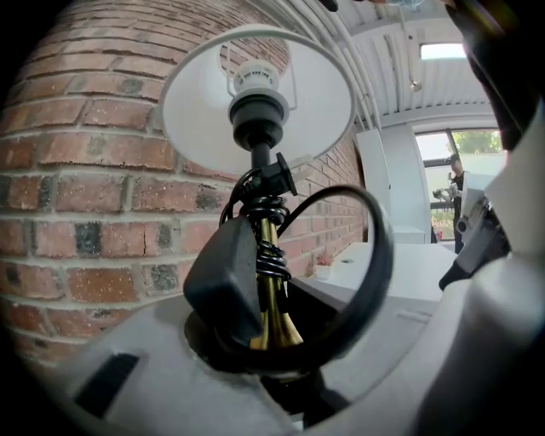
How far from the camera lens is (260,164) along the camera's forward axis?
4.13 inches

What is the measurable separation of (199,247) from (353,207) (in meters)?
1.084

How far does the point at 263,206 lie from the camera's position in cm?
10.0

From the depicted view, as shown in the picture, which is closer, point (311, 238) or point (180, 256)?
point (180, 256)

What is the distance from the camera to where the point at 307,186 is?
0.412 metres

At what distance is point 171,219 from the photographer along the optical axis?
0.151m

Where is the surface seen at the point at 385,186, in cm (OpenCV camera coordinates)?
(117.8, -30.9, 107.7)

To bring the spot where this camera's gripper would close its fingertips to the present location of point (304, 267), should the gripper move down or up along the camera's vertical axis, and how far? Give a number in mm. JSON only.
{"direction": "down", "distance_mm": 108}

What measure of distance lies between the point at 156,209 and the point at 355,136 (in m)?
2.394

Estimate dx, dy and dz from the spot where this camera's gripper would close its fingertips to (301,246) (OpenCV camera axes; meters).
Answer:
(0.075, 0.035, 0.257)

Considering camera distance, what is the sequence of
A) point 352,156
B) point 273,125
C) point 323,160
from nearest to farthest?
1. point 273,125
2. point 323,160
3. point 352,156

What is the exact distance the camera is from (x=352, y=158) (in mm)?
1108

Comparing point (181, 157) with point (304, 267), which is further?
point (304, 267)

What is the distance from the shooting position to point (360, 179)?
132.3 centimetres

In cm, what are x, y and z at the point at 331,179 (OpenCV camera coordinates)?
(28.8, -18.2, 58.4)

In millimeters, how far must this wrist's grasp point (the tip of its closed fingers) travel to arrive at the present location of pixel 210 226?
140

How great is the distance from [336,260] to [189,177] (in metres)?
0.603

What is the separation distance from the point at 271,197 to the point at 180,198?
14.4 centimetres

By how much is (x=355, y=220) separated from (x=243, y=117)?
1136 mm

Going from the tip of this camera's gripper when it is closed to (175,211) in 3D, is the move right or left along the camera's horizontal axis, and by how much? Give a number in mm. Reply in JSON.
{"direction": "left", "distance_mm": 144}

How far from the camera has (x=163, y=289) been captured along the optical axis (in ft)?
0.436

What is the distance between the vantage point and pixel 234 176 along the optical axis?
224 millimetres

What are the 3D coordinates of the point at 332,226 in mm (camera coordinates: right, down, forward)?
(275, 45, 561)

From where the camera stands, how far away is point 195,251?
173 mm

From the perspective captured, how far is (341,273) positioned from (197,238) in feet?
1.445

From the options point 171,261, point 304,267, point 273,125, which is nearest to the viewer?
point 273,125

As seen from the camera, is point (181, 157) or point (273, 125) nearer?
point (273, 125)
